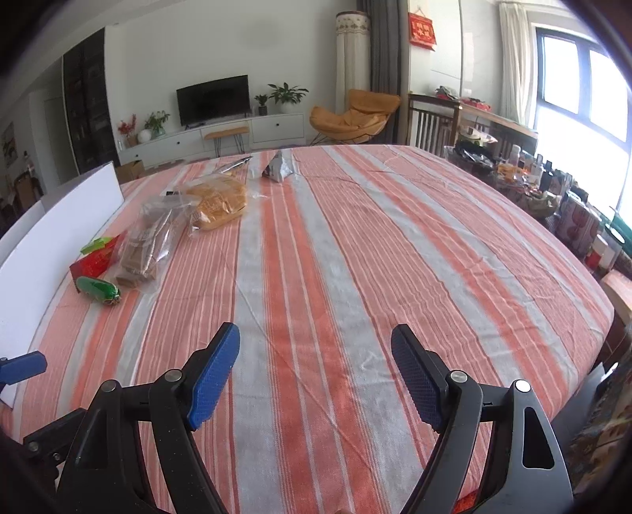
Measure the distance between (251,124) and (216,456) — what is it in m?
2.912

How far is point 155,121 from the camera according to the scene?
2.160 metres

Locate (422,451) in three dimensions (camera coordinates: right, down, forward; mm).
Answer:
(67, 115, 103)

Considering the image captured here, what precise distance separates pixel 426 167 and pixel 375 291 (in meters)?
0.430

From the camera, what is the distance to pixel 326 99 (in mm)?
2491

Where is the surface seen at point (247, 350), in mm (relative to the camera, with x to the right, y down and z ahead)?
(-47, 65, 167)

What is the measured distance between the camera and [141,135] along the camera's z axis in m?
2.157

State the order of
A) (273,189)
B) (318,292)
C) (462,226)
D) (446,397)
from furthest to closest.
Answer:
1. (273,189)
2. (462,226)
3. (318,292)
4. (446,397)

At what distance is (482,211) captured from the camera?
33.2cm

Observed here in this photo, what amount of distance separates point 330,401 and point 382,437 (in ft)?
0.137

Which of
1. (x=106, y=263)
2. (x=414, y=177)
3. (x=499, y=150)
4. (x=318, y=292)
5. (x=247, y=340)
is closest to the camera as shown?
(x=247, y=340)

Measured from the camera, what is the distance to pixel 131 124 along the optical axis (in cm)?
207.6

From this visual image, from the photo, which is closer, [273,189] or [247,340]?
[247,340]

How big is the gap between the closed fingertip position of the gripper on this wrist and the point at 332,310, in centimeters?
6.8

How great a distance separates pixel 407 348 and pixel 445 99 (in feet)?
7.059

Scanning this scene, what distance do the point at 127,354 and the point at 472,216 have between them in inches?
18.48

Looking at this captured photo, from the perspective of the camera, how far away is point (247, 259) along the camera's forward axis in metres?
0.250

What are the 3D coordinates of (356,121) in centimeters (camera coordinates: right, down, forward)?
(39.3, -123.8, 186.7)

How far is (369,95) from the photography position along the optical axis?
2037 mm

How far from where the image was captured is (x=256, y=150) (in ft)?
8.495

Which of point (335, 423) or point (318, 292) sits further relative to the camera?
point (318, 292)

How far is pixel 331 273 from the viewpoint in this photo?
230mm

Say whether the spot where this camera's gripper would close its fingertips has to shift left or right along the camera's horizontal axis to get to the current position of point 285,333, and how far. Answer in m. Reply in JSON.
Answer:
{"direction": "left", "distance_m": 0.021}

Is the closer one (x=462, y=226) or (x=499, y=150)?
(x=462, y=226)

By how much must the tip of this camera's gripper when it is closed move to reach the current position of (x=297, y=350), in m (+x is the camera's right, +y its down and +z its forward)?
(-0.012, 0.028, 0.039)

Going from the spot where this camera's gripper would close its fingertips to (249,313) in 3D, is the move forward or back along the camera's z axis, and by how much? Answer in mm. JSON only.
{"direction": "forward", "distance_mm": 66}

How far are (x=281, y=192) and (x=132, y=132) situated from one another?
3.241 m
